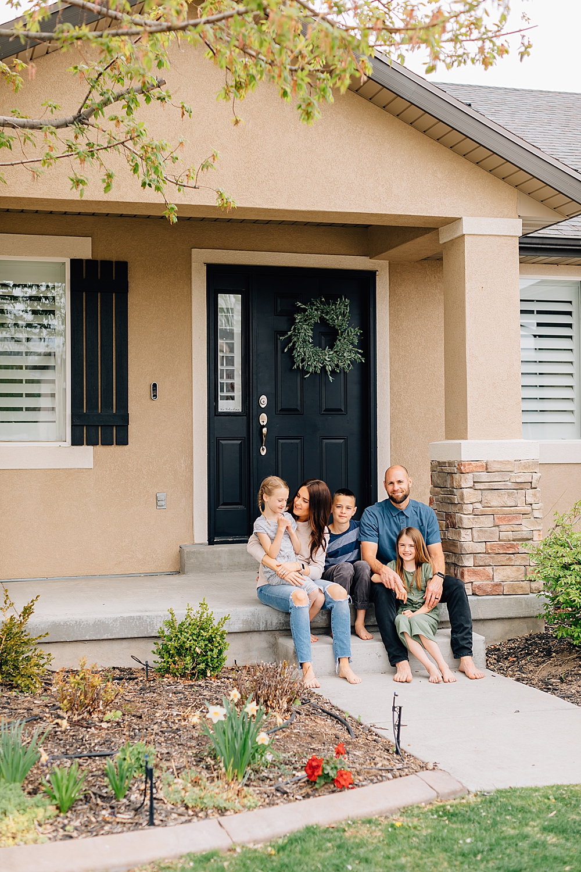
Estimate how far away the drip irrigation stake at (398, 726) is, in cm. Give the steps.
Edges: (396, 693), (398, 755)
True size ~ 28.9 cm
Size in pixels = sqrt((398 - 396)**2 + (755 - 693)**2) = 62 px
Focal length ~ 820 px
Depth = focal length * true size / size in pixels = 820 * 28.9 / 62 = 382.2 cm
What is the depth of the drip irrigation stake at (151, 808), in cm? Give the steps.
Edges: (148, 759), (149, 825)
True size ~ 23.8 cm
Size in pixels = sqrt((149 - 148)**2 + (825 - 759)**2) = 66 px
Depth = focal length * true size / size in pixels = 820 * 23.8 / 66 = 295.7 cm
